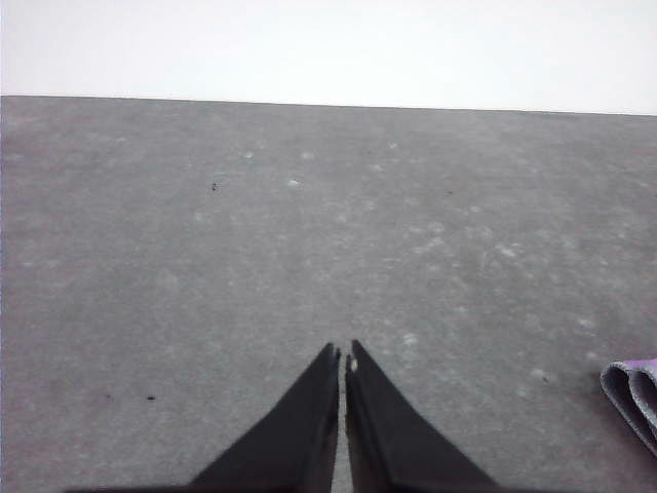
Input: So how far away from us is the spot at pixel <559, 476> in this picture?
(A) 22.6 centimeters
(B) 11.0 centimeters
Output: A
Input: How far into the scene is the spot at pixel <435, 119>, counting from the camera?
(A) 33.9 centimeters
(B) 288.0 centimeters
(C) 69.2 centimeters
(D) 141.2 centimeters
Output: C
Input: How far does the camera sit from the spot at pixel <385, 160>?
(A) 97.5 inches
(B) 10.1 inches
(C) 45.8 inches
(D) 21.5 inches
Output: D
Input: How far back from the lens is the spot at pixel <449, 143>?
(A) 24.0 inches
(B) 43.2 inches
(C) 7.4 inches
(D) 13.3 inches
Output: A
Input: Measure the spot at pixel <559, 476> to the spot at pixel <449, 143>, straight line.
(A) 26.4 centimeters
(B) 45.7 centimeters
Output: B
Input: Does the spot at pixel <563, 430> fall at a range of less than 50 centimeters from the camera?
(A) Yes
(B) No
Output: A
